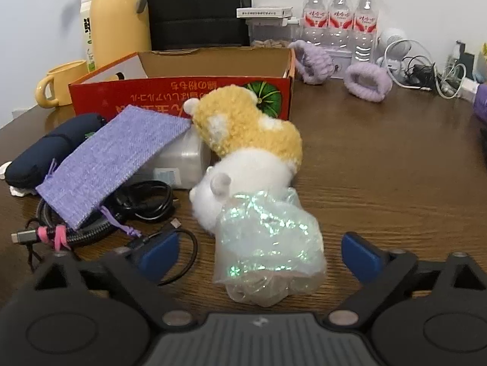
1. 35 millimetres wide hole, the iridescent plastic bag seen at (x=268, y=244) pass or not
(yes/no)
no
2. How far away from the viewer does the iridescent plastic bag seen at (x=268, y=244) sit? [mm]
136 millimetres
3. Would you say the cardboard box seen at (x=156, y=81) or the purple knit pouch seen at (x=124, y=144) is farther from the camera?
the cardboard box
